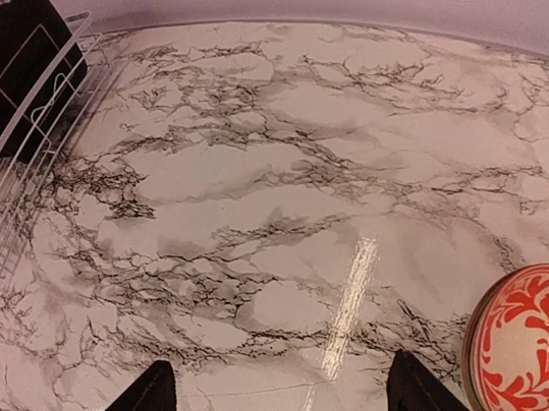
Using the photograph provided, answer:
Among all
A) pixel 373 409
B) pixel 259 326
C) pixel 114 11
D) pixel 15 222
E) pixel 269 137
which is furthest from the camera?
pixel 114 11

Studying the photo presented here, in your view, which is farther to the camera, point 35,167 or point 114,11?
point 114,11

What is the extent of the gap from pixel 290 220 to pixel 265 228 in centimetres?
2.5

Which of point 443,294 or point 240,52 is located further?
point 240,52

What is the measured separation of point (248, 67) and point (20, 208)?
0.388 metres

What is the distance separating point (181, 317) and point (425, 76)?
1.186 feet

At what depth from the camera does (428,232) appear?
28.5 centimetres

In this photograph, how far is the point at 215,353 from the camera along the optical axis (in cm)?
28.2

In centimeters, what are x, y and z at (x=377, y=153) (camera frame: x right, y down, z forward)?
(10.0, -5.1, 32.9)

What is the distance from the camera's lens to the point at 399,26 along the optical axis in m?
0.402

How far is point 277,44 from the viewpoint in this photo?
435 mm

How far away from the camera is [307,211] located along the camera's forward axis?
32.1cm

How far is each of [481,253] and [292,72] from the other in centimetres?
29.0

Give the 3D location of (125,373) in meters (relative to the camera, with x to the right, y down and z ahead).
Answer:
(-0.142, 0.162, 0.290)

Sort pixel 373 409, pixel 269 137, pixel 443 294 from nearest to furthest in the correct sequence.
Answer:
1. pixel 373 409
2. pixel 443 294
3. pixel 269 137

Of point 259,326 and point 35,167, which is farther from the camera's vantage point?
point 35,167

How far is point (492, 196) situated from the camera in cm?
28.2

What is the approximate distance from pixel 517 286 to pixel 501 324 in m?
0.034

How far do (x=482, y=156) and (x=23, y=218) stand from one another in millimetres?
579

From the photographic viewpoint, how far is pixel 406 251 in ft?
0.926

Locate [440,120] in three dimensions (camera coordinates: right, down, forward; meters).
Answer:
(0.172, -0.087, 0.328)

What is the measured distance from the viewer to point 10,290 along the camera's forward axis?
36.9 cm

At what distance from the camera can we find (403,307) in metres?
0.263
